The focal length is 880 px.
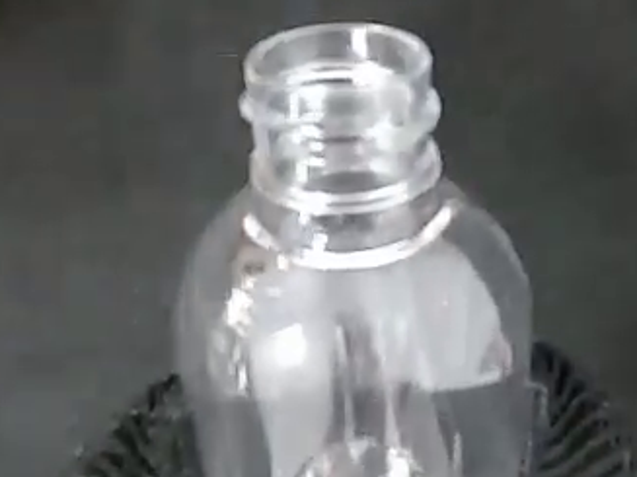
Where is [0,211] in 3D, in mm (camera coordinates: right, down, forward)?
(-53, -4, 154)

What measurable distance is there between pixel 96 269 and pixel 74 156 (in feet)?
0.066

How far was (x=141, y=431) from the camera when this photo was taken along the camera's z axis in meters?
0.113

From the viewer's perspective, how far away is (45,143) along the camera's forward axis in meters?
0.149

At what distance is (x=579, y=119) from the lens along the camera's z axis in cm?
14.1

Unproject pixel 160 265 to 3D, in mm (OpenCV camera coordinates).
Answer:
(-27, 5, 156)

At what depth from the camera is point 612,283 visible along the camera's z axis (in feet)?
0.492

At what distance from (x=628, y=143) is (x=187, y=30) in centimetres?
7.3

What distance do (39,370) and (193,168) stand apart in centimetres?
4.9

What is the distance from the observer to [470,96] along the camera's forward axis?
140 mm

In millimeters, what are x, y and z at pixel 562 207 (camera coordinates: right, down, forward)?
(41, -5, 146)

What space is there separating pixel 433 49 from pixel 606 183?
37 mm

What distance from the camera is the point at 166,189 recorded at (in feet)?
0.493

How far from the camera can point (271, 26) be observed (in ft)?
0.458

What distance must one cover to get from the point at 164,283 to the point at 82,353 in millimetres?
21

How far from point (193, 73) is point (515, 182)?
55 mm

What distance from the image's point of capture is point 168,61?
14.3 cm

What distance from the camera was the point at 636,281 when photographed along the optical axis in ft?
0.490
